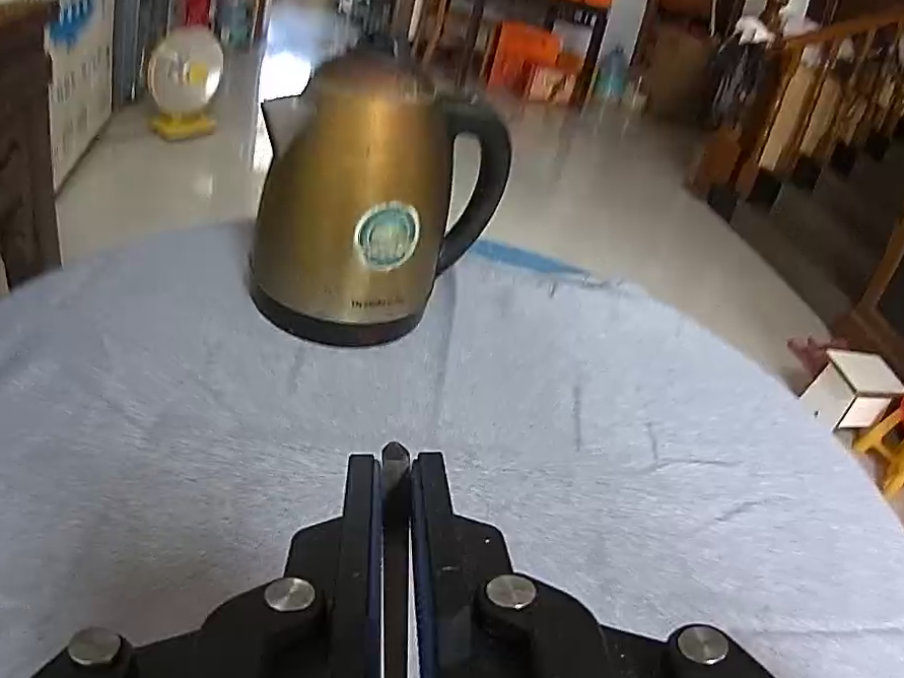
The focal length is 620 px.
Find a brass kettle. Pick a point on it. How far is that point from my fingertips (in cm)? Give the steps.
Where the fingertips would meet: pixel (382, 474), depth ~ 13.1 cm
Brass kettle: pixel (348, 254), depth ~ 45.4 cm
Forward = object depth - fingertip depth = 45.4 - 13.1 = 32.3 cm
Right of the fingertips ~ -2.6 cm
Down from the fingertips ~ -7.7 cm
Straight-line distance = sqrt(forward**2 + right**2 + down**2) = sqrt(32.3**2 + (-2.6)**2 + (-7.7)**2) = 33.3 cm
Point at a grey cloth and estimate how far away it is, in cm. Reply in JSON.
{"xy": [118, 451], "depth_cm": 36.6}
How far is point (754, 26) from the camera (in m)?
2.316
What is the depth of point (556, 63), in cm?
377.4
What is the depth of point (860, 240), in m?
2.164
